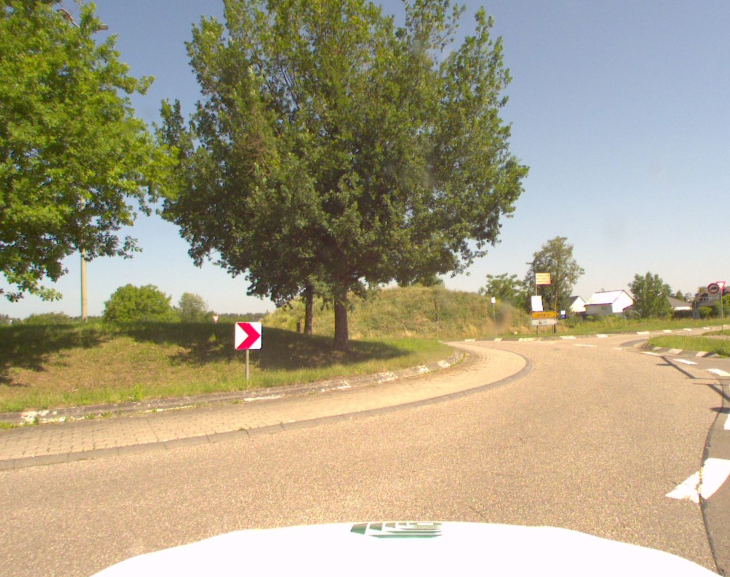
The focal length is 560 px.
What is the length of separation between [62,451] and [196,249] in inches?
331

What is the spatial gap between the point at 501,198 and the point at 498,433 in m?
8.72

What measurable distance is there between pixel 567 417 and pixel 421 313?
39.3 metres

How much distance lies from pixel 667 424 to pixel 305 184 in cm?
774

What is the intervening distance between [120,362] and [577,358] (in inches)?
497

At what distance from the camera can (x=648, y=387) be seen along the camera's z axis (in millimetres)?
10226

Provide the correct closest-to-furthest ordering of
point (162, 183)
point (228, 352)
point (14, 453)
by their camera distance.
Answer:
point (14, 453) → point (162, 183) → point (228, 352)

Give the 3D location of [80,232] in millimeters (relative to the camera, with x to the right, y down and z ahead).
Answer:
(-6053, -1165, 12308)

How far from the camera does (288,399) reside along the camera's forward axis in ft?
30.8

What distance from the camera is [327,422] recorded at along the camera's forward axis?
778cm

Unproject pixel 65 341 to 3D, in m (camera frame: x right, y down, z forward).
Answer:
(-6.88, 1.22, 13.21)

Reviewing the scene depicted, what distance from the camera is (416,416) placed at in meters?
8.03

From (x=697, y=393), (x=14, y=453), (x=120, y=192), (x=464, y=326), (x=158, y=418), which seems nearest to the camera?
(x=14, y=453)

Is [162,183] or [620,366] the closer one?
[162,183]

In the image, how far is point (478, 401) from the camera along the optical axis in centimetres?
922

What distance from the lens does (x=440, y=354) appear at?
15609 millimetres

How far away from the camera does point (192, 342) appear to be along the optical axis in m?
14.3

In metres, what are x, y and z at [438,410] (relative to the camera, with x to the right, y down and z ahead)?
(1.15, 1.87, 8.58)

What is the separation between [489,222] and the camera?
14.8m

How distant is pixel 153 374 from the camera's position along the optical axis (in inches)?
461

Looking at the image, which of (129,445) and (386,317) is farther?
(386,317)

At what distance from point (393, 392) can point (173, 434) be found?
4061 mm
